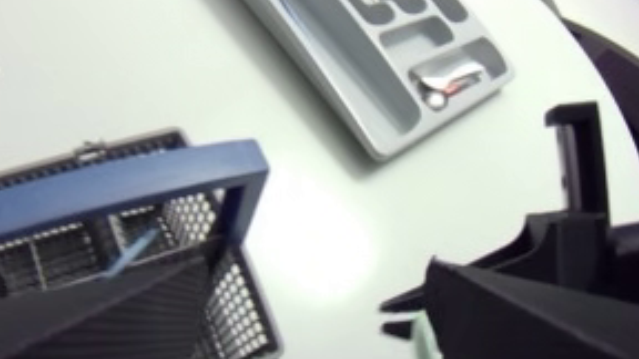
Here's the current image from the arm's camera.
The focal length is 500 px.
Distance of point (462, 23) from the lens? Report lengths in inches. About 23.8 inches.
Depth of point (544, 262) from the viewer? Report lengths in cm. About 17.6 centimetres.
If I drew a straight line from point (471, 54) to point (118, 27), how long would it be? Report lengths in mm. About 440 millimetres.
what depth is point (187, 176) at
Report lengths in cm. About 17.8 centimetres.
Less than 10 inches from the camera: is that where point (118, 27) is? No.
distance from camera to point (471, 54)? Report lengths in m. About 0.633 metres.
